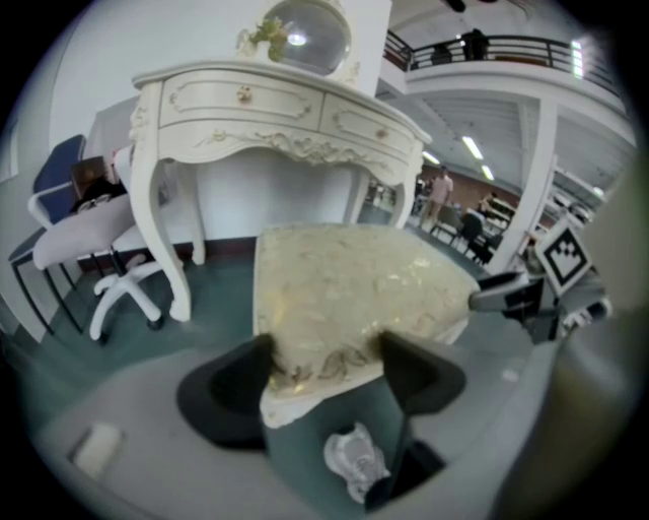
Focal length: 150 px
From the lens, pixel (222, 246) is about 0.776 meters away.
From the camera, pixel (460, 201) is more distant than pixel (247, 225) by 3.867 meters.
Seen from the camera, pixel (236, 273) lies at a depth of 0.696 meters.
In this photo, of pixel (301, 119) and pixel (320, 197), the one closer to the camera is pixel (301, 119).
